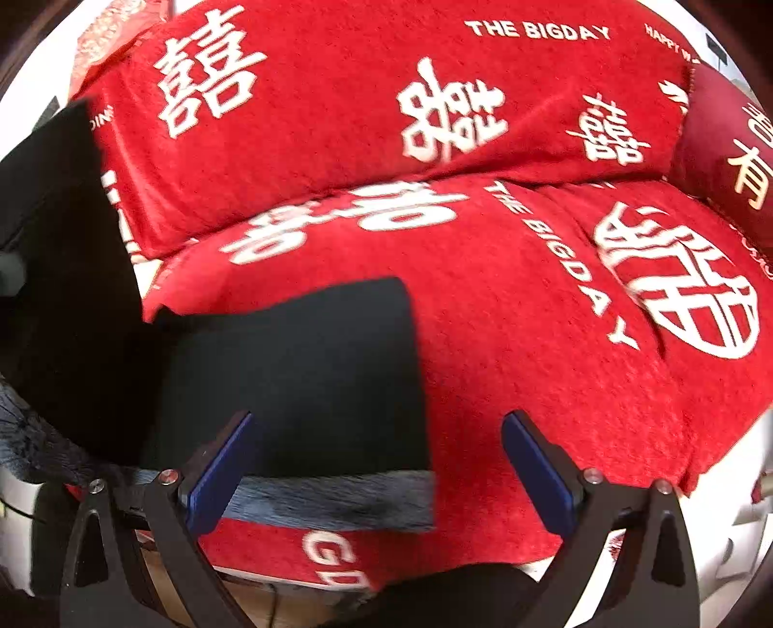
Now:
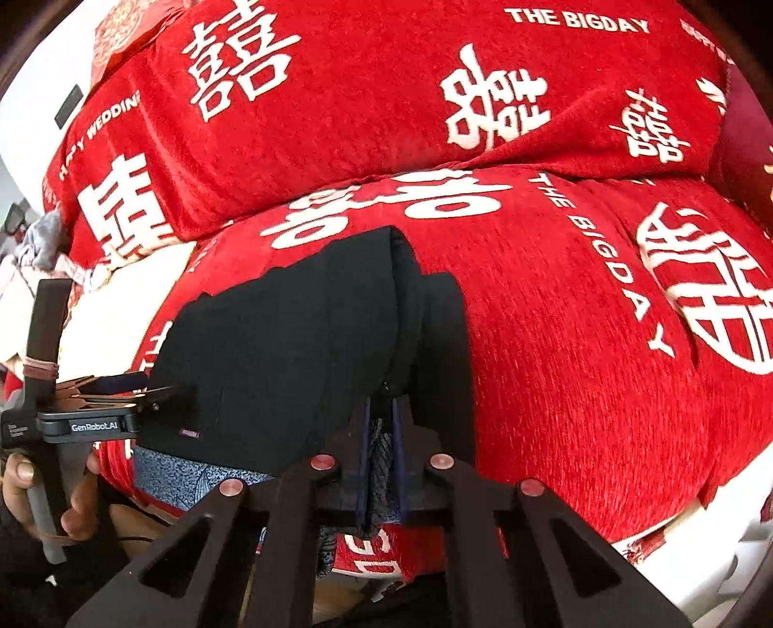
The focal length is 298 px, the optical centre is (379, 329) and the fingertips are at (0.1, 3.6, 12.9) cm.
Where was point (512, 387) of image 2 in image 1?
[466, 388]
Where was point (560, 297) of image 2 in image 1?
[514, 298]
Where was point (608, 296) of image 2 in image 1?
[564, 294]
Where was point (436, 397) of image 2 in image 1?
[386, 401]
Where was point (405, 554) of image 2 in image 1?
[367, 563]
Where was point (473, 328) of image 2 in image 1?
[425, 332]
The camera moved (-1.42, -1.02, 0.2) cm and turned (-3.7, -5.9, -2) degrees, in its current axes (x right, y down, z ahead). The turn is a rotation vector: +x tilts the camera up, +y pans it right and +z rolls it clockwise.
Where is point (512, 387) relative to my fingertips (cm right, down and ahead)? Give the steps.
Match in image 1: (466, 388)
Lens distortion: too large to triangulate
Estimated depth ≈ 19.7 cm
Right of the camera ≈ 9.6 cm
Down from the camera ≈ 4.1 cm
Offset = (right, down, depth) − fingertips = (9.6, 4.1, 19.7) − (0.1, 3.6, 12.9) = (9.5, 0.5, 6.8) cm
Between the fingers? no
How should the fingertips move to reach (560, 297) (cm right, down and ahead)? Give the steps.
Match in image 1: (514, 298)
Lens distortion: too large to triangulate
Estimated depth ≈ 22.6 cm
Right of the camera ≈ 15.9 cm
Down from the camera ≈ -2.8 cm
Offset = (right, down, depth) − fingertips = (15.9, -2.8, 22.6) − (0.1, 3.6, 12.9) = (15.8, -6.4, 9.7) cm
Between the fingers? no
